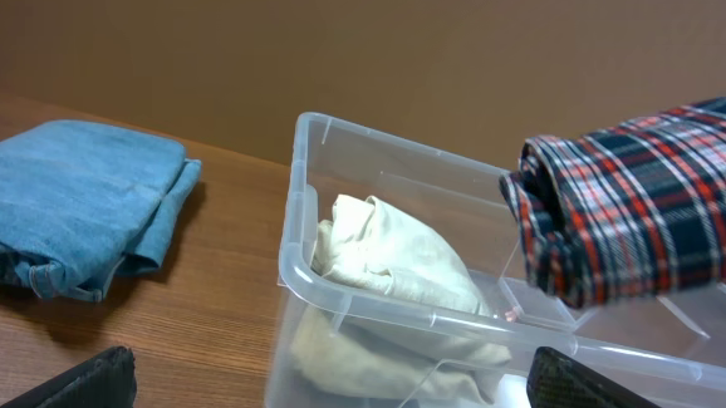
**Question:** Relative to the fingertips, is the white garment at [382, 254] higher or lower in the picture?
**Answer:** higher

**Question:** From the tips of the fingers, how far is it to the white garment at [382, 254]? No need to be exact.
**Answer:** 10 in

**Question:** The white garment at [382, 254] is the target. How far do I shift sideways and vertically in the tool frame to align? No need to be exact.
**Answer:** 2 in to the right and 4 in down

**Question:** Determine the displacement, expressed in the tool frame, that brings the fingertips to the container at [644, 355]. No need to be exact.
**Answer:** 7 in to the right, 3 in down and 4 in forward

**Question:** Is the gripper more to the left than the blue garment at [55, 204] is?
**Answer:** nope

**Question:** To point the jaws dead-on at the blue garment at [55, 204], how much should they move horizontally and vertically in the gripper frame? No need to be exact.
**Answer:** 8 in to the left and 2 in down

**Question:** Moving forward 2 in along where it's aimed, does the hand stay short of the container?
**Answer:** yep

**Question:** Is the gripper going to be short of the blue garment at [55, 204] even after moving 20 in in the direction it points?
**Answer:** nope

